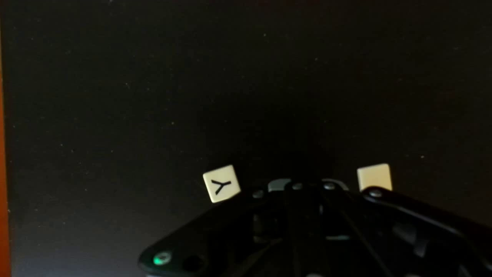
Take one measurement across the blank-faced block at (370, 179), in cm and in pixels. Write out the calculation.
Physical size ≈ 2.1 cm
Edge pixels: (358, 181), (391, 176)
Apparent size = √((391 − 358)² + (181 − 176)²) = 33 px
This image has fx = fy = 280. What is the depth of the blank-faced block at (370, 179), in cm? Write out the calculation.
Distance = focal length × physical size / apparent size = 280 × 2.1 / 33 = 17.8 cm
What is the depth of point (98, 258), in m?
0.17
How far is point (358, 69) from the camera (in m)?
0.17
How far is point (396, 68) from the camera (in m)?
0.17
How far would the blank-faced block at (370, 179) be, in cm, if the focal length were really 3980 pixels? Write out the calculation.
Distance = focal length × physical size / apparent size = 3980 × 2.1 / 33 = 253.3 cm
